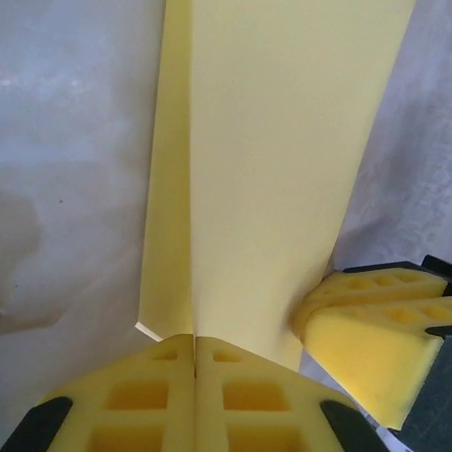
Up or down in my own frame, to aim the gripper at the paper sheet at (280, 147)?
Up

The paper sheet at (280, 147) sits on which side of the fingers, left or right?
Right

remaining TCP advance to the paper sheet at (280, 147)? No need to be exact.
Around 3 centimeters

